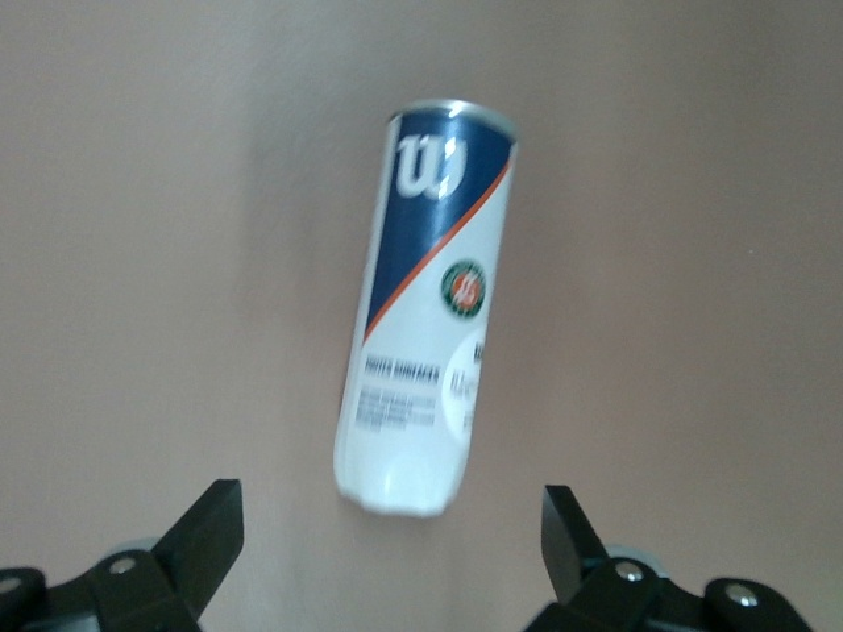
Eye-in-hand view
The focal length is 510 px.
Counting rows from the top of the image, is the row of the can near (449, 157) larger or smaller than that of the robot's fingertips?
Smaller.

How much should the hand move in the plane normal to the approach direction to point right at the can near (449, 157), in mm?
Right by 22 mm; up by 137 mm.

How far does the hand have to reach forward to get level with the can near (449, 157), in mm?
Approx. 106 mm.

